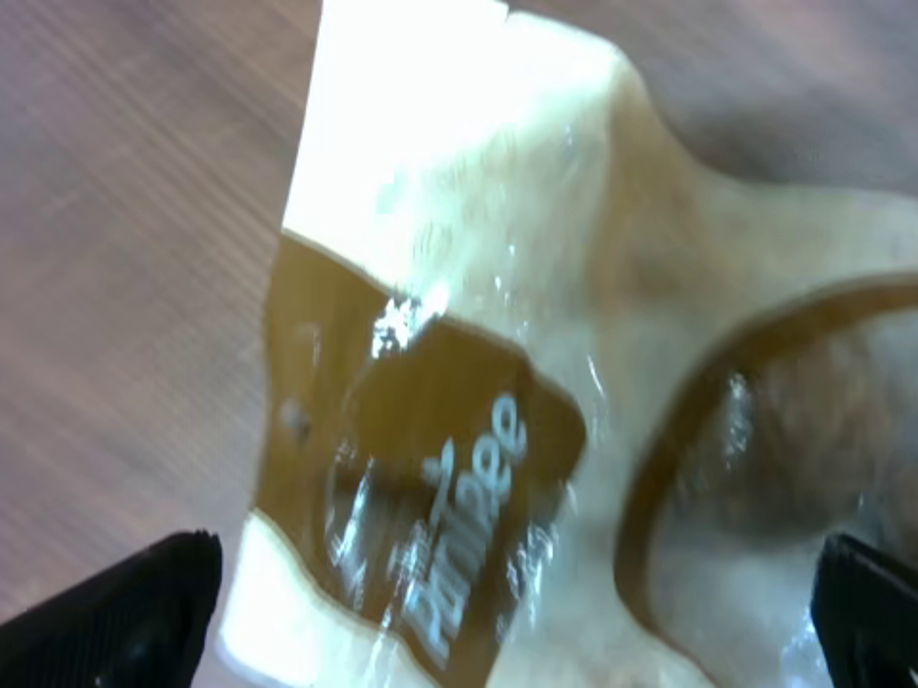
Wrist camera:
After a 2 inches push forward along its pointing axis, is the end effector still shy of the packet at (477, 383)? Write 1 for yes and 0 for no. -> 0
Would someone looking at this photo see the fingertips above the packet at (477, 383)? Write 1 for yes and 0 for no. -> 0
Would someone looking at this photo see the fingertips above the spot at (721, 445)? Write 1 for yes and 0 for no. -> 0
